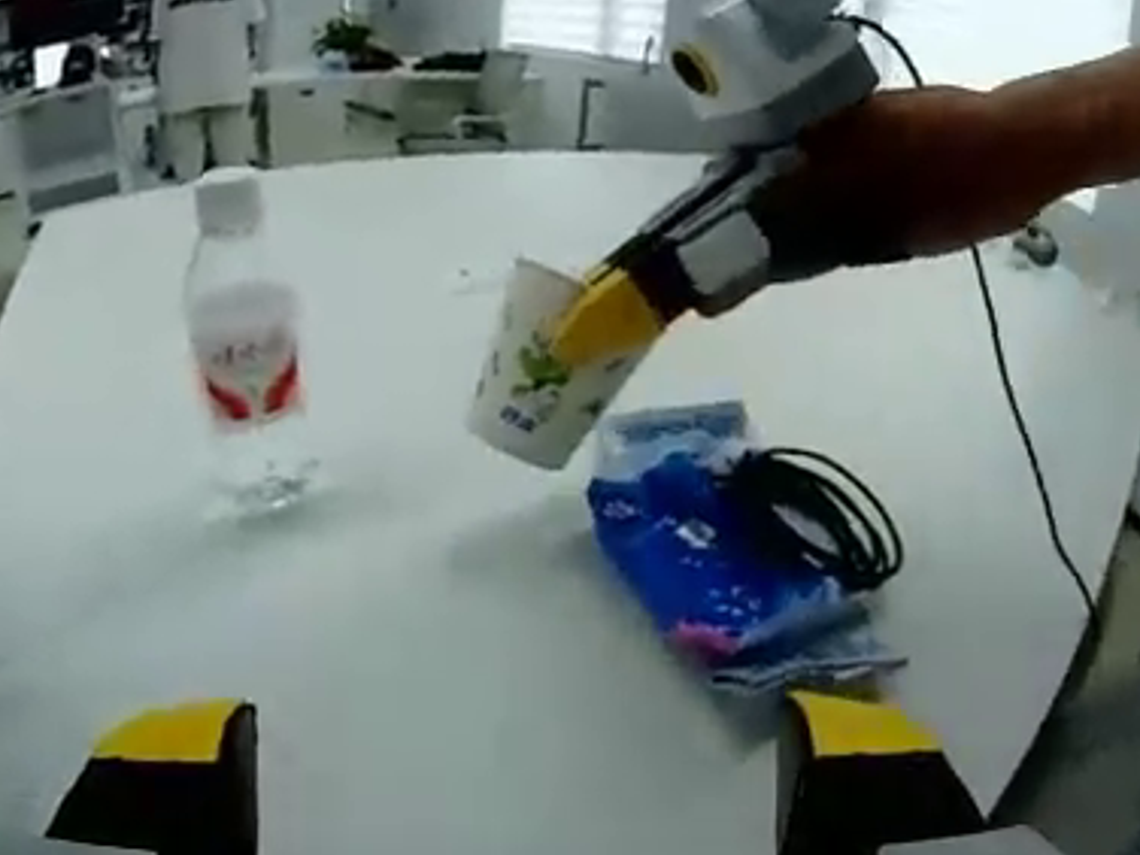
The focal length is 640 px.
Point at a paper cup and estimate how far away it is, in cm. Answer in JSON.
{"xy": [538, 407], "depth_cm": 27.8}
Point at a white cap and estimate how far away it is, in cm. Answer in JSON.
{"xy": [228, 189], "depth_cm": 24.2}
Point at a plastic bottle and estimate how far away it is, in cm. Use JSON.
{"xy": [241, 307], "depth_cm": 26.2}
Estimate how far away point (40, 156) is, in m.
1.760
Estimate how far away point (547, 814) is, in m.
0.213
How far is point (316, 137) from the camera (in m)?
2.977
